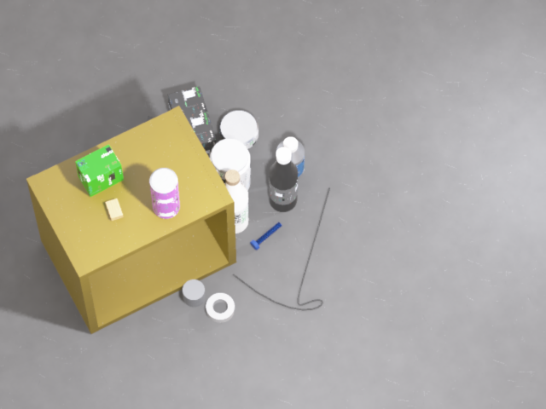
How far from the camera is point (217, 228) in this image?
186.81 inches

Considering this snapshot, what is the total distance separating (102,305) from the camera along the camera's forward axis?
477.6 cm

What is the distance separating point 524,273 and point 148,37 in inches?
38.24

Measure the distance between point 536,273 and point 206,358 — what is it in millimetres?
713

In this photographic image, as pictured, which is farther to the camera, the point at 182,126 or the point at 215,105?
the point at 215,105

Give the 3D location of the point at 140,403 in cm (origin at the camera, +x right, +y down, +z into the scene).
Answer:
(-27.1, 40.6, 471.1)

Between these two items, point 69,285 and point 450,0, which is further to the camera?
point 450,0

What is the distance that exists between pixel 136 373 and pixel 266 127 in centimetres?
61.8

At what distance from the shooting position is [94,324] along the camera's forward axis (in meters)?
4.73

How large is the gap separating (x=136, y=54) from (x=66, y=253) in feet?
2.26

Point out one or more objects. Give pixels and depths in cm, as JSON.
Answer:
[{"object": "cylinder", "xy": [194, 293], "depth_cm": 476.1}]

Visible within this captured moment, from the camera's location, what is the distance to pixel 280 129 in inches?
195.07

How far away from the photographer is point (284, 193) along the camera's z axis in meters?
4.79

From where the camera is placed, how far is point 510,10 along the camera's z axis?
5069 millimetres

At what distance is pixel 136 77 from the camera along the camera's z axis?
5.00 meters

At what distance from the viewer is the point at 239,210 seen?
4754 millimetres

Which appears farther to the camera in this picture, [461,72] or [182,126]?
[461,72]

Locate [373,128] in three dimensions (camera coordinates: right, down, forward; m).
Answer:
(0.215, -0.164, 4.956)
